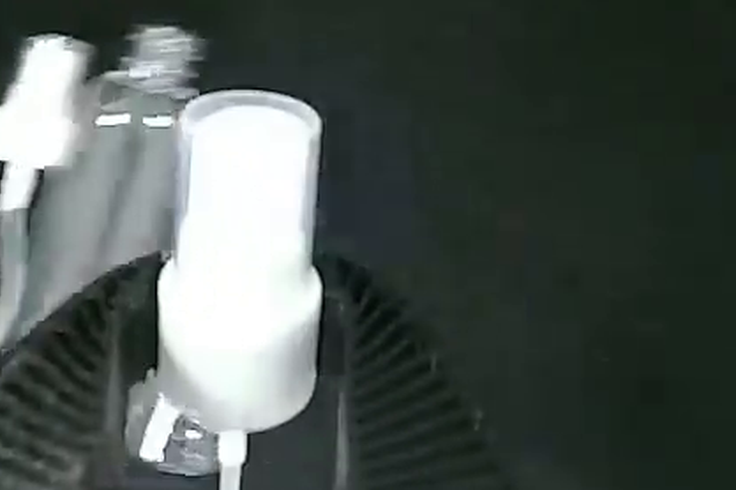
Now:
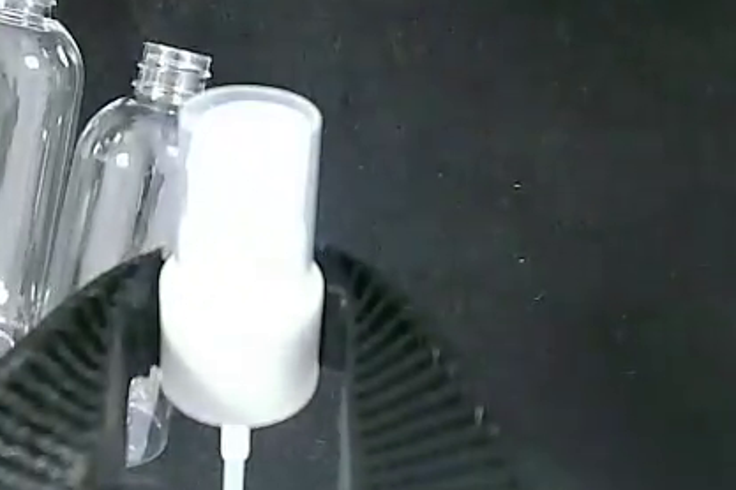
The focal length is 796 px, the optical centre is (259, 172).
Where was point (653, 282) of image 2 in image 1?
[675, 351]
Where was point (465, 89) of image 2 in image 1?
[523, 171]
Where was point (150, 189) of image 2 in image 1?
hidden
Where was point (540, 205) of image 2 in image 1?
[581, 276]
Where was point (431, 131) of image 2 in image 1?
[491, 205]
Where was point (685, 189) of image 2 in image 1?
[707, 273]
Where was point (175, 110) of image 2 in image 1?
hidden
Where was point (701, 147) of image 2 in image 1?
[723, 238]
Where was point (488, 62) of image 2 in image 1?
[544, 150]
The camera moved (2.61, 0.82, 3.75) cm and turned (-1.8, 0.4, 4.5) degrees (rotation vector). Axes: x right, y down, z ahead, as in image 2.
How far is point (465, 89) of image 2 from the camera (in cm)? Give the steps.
Same point in image 1: (523, 171)
Lens distortion: small
Corrected for the turn = (523, 171) rotated by (1.8, -0.4, -4.5) degrees = (515, 126)
Parallax in x = 515 - 465 = 50 px
Pixels from centre = 515 - 259 = 256 px
Depth = (focal length · move right - pixels from centre · move ahead) / parallax = (796 · 2.61 - 256 · 3.75) / 50 = (2077.56 - 960) / 50 = 1117.56 / 50 = 22.4 cm
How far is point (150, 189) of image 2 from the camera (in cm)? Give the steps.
Same point in image 1: hidden, so can't triangulate
Depth by eye ≈ 21.1 cm
